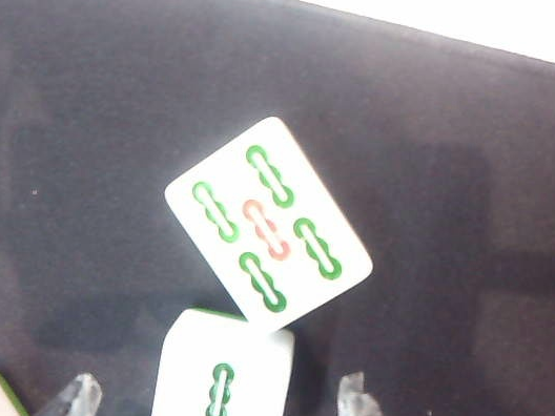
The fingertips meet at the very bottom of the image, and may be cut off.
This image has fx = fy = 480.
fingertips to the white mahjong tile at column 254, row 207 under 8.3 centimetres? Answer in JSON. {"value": true}
